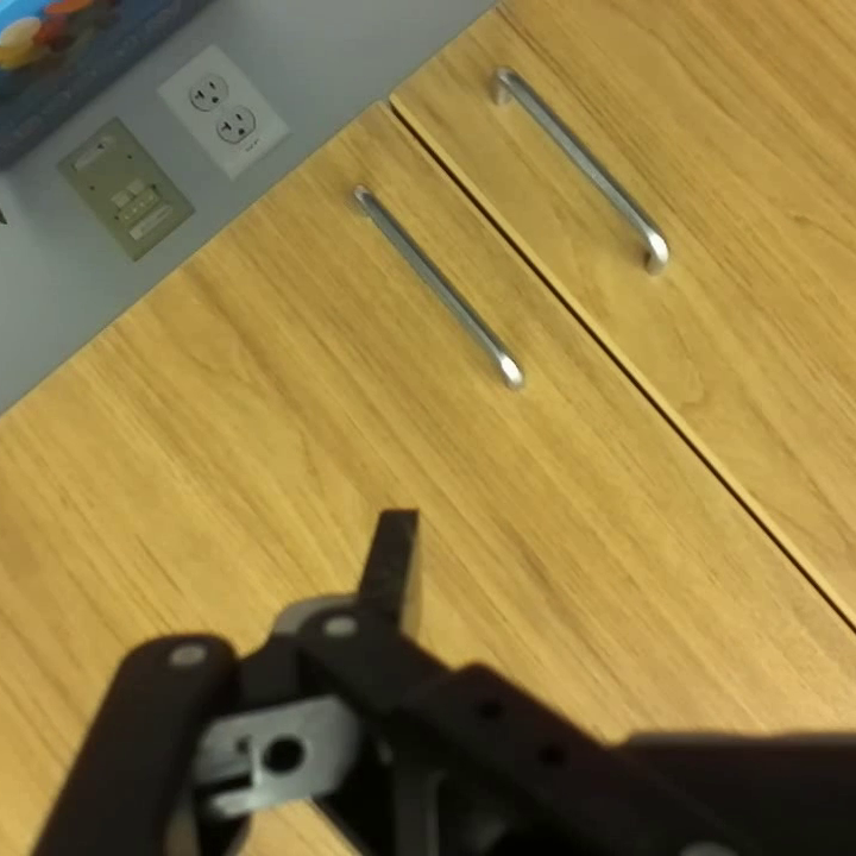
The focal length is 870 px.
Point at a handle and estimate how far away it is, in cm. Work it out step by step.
Position in the image: (440, 287)
Endpoints: (359, 187), (522, 385)
Apparent size = √((522 - 359)² + (385 - 187)²) = 256 px
True size ≈ 11.4 cm
Depth = focal length × true size / apparent size = 870 × 11.4 / 256 = 38.7 cm
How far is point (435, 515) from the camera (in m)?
0.366
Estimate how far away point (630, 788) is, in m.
0.078
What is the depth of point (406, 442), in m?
0.372
